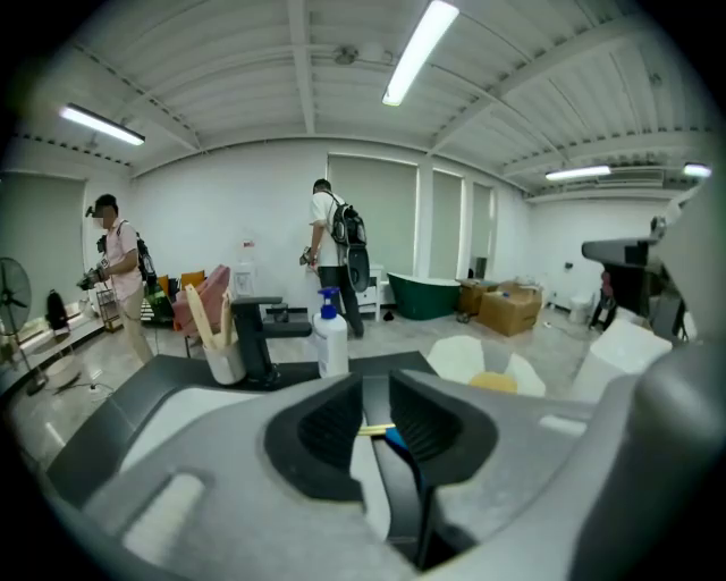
Which has more distance from the camera: the spot at (504, 228) or the spot at (365, 179)?
Answer: Farther: the spot at (504, 228)
How far back from the lens is the spot at (301, 139)?
Answer: Roughly 1.98 meters.
What's the depth to the spot at (256, 306)?
Answer: I'd say 0.28 meters.
